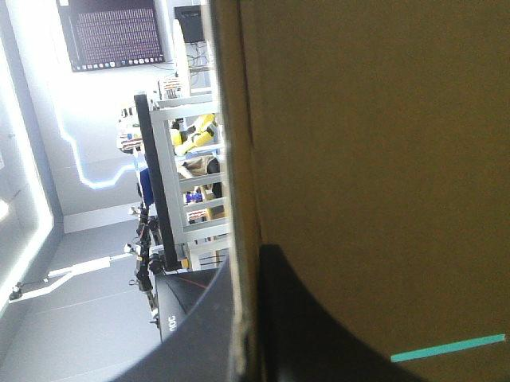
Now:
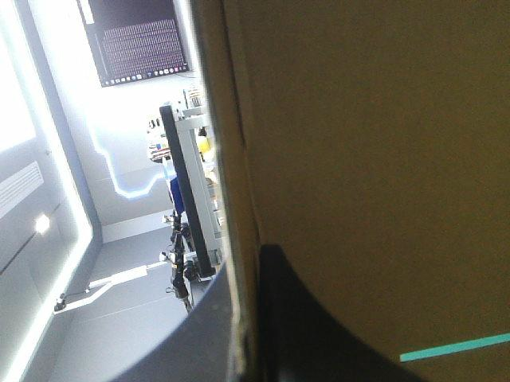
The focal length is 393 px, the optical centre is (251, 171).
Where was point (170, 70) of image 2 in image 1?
[146, 60]
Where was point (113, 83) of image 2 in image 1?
[85, 68]
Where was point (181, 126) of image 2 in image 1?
[155, 117]
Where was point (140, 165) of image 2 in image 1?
[108, 155]
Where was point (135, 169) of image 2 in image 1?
[102, 158]
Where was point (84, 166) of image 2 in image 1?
[49, 153]
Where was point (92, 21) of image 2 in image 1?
[66, 4]
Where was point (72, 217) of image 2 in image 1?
[33, 205]
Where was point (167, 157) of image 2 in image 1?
[138, 148]
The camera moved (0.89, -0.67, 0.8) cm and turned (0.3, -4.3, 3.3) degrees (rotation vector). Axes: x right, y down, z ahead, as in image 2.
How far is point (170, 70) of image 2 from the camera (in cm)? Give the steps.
Same point in image 1: (146, 60)
Lens distortion: small
Without the rotation = (146, 60) rotated by (-0.3, 4.3, -3.3) degrees = (171, 69)
Disparity in x = 171 - 170 = 1 px, too small to triangulate
Estimated depth: about 486.4 cm
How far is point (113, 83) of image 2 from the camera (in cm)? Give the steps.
Same point in image 1: (85, 68)
Lens distortion: small
Without the rotation = (85, 68) rotated by (-0.3, 4.3, -3.3) degrees = (114, 82)
Disparity in x = 114 - 113 = 1 px, too small to triangulate
Estimated depth: about 472.8 cm
